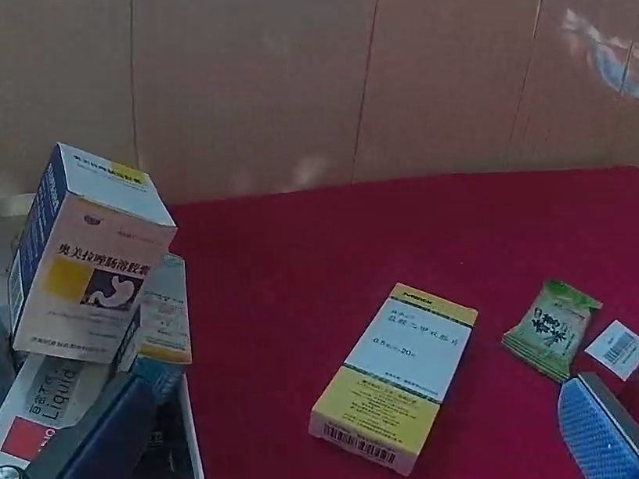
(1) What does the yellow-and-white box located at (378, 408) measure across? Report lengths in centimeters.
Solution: Somewhere near 5.5 centimeters.
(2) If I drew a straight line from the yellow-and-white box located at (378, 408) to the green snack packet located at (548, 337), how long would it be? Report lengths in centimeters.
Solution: About 13.5 centimeters, straight-line.
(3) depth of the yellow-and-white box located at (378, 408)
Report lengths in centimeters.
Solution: Close to 22.3 centimeters.
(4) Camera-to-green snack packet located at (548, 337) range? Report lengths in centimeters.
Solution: Somewhere near 29.3 centimeters.
